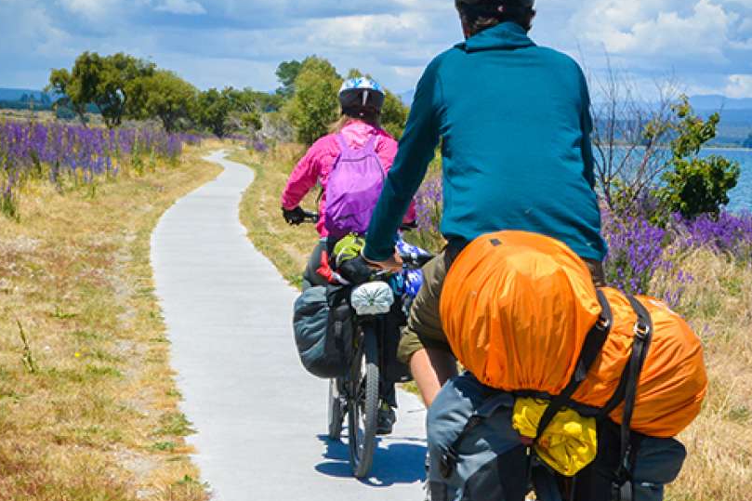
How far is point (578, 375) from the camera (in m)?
2.633
